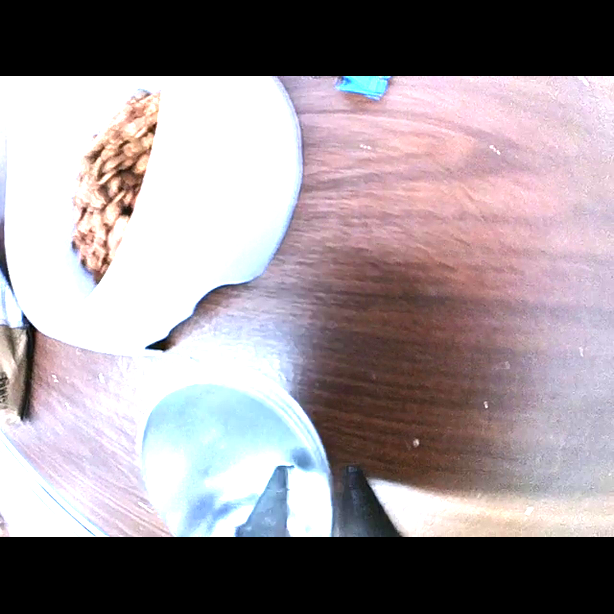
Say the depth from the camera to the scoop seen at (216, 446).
3.4 in
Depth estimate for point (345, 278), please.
4.5 in
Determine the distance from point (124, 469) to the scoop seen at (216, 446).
5.2 in
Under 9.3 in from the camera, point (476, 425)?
yes
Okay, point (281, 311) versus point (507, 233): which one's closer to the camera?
point (507, 233)
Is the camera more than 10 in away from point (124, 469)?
no
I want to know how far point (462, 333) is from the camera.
4.0 in
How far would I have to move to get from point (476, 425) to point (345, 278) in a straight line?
2.8 in
